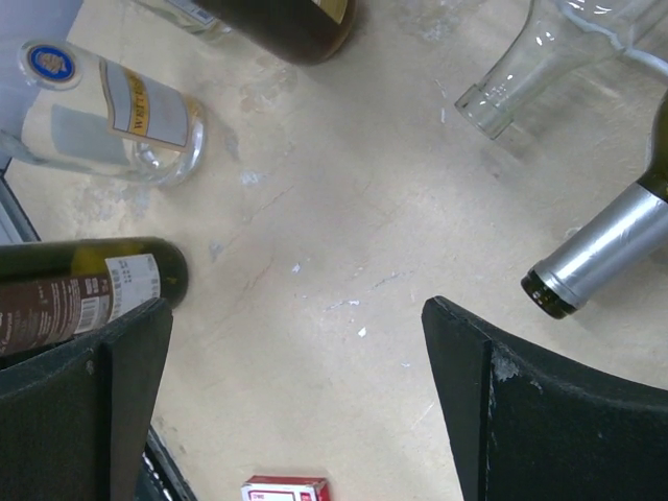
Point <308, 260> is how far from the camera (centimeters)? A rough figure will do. 35 centimeters.
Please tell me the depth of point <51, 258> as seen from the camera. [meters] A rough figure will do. Maybe 0.30 meters.
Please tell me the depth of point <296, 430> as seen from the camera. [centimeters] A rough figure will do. Maybe 35 centimeters.
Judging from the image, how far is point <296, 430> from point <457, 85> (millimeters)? About 274 millimeters apart.
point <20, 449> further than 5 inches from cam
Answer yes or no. no
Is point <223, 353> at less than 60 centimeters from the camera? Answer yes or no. yes
